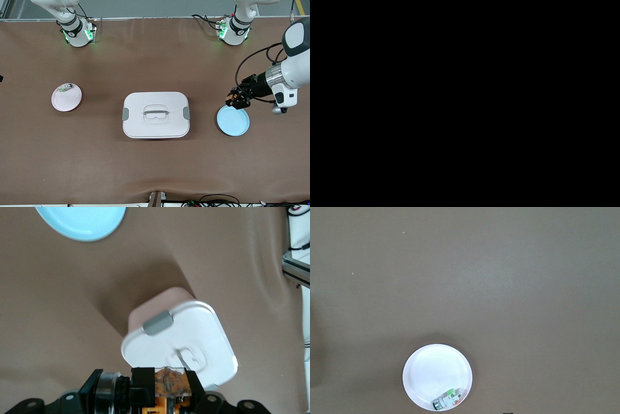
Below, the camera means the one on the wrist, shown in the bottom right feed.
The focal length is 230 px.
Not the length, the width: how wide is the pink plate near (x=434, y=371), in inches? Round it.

Around 7 in across.

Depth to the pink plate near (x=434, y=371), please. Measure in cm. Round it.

That's 62 cm.

